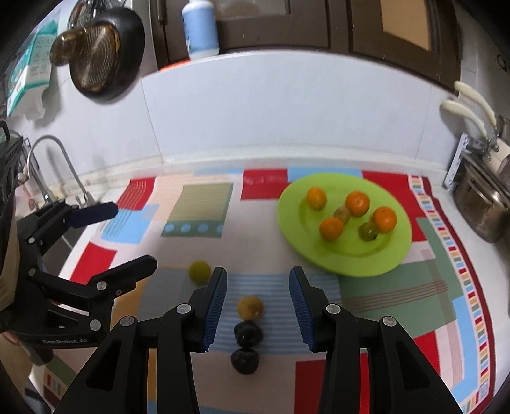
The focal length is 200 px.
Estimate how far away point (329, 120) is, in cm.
30.6
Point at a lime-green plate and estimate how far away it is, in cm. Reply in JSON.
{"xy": [293, 229], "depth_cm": 25.7}
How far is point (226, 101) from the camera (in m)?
0.296
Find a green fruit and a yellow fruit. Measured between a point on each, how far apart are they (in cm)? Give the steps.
Green fruit: pixel (200, 272), depth ≈ 21.4 cm
Yellow fruit: pixel (250, 307), depth ≈ 17.9 cm
Offset across the image ≈ 6.4 cm
Depth offset = 21.4 - 17.9 = 3.5 cm
Straight-line distance = √(offset across the image² + depth offset²) = √(6.4² + 3.5²) = 7.3 cm
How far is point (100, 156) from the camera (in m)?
0.370
